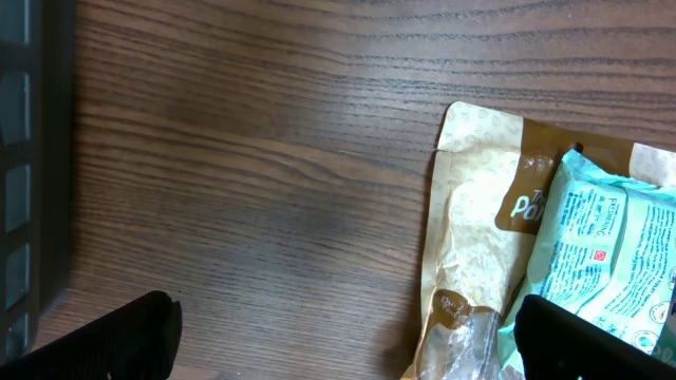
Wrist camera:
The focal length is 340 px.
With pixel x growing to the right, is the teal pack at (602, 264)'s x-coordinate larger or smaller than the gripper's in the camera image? larger
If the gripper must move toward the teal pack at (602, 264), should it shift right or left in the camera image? right
